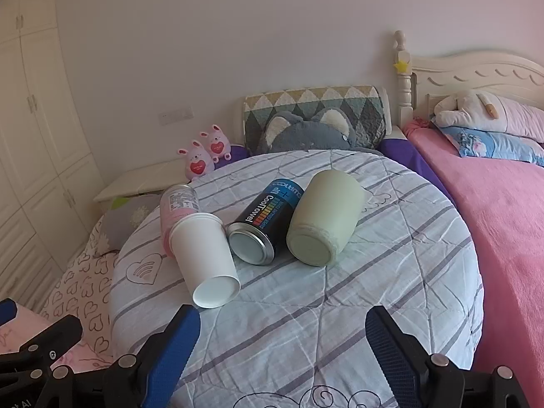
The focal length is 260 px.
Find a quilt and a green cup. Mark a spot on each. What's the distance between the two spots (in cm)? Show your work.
Quilt: at (286, 332), depth ≈ 22.9 cm
Green cup: at (324, 220), depth ≈ 26.6 cm
Difference across the image ≈ 11.4 cm
Depth difference = 26.6 - 22.9 = 3.7 cm
Total distance = √(difference across the image² + depth difference²) = √(11.4² + 3.7²) = 12.0 cm
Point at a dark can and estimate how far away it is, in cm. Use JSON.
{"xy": [264, 224], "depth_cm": 28.1}
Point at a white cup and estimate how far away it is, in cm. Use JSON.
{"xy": [207, 257], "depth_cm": 25.4}
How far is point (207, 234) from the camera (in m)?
0.273
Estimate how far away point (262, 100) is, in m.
1.119
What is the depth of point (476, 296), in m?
0.231
